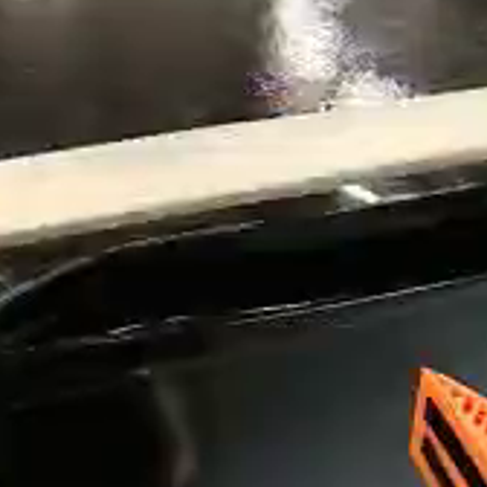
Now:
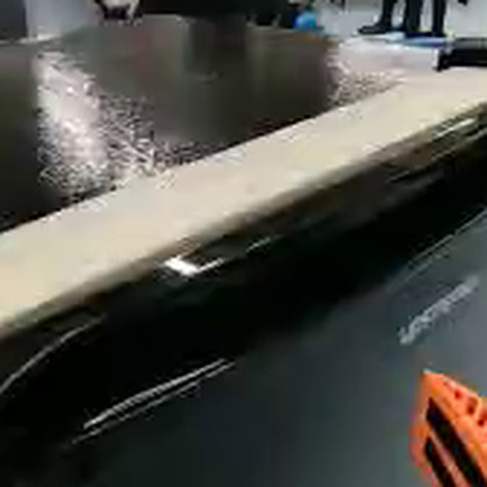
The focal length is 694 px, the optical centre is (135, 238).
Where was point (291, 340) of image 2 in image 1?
[352, 310]
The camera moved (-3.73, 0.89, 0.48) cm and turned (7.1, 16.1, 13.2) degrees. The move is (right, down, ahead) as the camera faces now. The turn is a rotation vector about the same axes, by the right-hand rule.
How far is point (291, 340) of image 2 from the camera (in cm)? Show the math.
Same point in image 1: (352, 310)
Lens distortion: small
With the camera's turn undone = (352, 310) rotated by (-7.1, -16.1, -13.2) degrees = (173, 364)
Shift in x = 173 - 291 = -118 px
Pixels from centre = 173 - 135 = 38 px
Depth = (focal length * move right - pixels from centre * move ahead) / shift = (694 * (-3.73) - 38 * 0.48) / (-118) = (-2588.62 - 18.24) / (-118) = -2606.86 / (-118) = 22.1 cm
